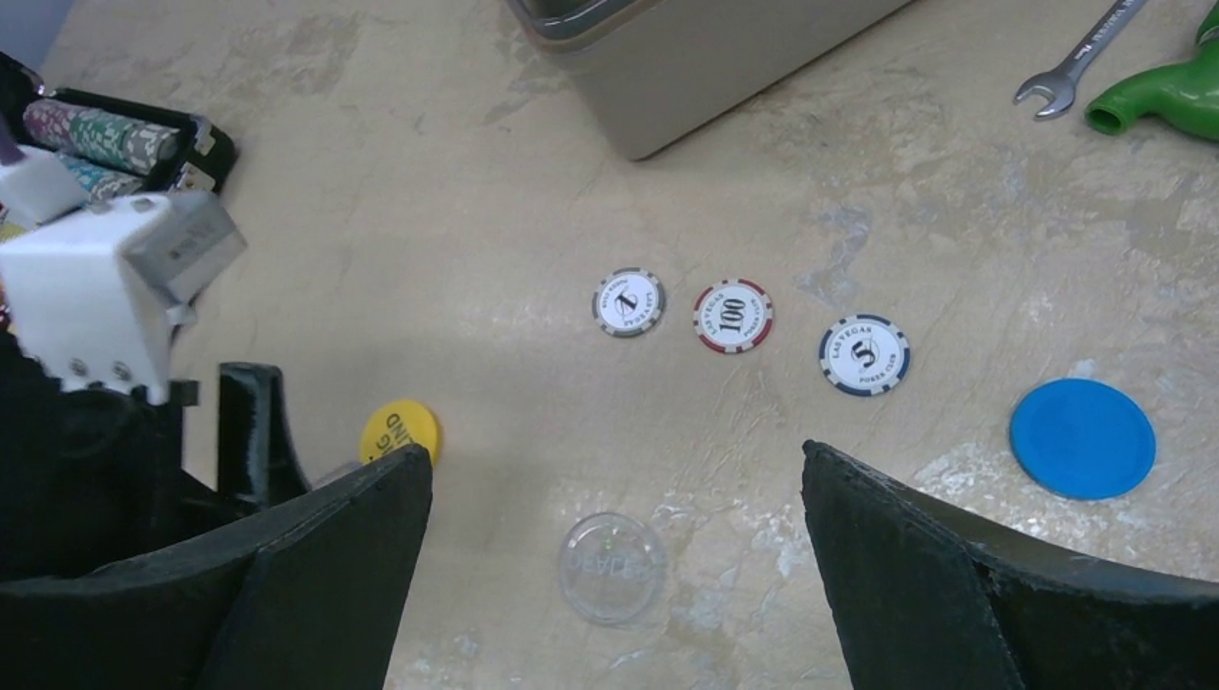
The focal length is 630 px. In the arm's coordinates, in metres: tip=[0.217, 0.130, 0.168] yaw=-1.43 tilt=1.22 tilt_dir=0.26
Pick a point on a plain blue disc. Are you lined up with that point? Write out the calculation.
Plain blue disc: pixel (1081, 427)
Going straight down, the gripper lands at: (722, 533)
Offset right in the picture: about 0.152 m
Offset up in the picture: about 0.037 m
Picture right, in the arm's axes = (cos(yaw), sin(yaw)) = (cos(-1.43), sin(-1.43)) = (0.140, -0.990)
Picture up, in the arm's axes = (-sin(yaw), cos(yaw)) = (0.990, 0.140)
Move = offset right * picture right + offset up * picture up = 0.152 * (0.140, -0.990) + 0.037 * (0.990, 0.140) = (0.058, -0.145) m
Goal = tip + move = (0.217, 0.130) + (0.058, -0.145) = (0.275, -0.015) m
Distance to move = sqrt(0.058^2 + (-0.145)^2) = 0.156 m
Lined up (within 0.02 m)? 0.156 >= 0.02, so no
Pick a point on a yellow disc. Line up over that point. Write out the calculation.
Yellow disc: pixel (400, 424)
Going straight down, the gripper lands at: (722, 533)
Offset right in the picture: about -0.177 m
Offset up in the picture: about 0.064 m
Picture right, in the arm's axes = (cos(yaw), sin(yaw)) = (cos(-1.43), sin(-1.43)) = (0.140, -0.990)
Picture up, in the arm's axes = (-sin(yaw), cos(yaw)) = (0.990, 0.140)
Move = offset right * picture right + offset up * picture up = -0.177 * (0.140, -0.990) + 0.064 * (0.990, 0.140) = (0.039, 0.184) m
Goal = tip + move = (0.217, 0.130) + (0.039, 0.184) = (0.256, 0.314) m
Distance to move = sqrt(0.039^2 + 0.184^2) = 0.188 m
Lined up already (within 0.02 m)? 0.188 >= 0.02, so no
